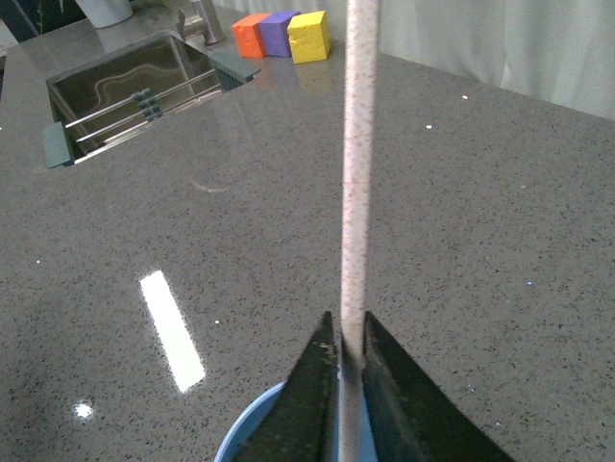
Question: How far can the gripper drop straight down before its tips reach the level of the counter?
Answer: 6 inches

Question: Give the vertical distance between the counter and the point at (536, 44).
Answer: 2 inches

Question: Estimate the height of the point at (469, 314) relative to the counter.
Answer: 0 inches

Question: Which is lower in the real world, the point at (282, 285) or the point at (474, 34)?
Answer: the point at (282, 285)

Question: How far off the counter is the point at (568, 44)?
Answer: 2 inches

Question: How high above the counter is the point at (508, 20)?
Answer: 3 inches

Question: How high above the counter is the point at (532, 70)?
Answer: 1 inch

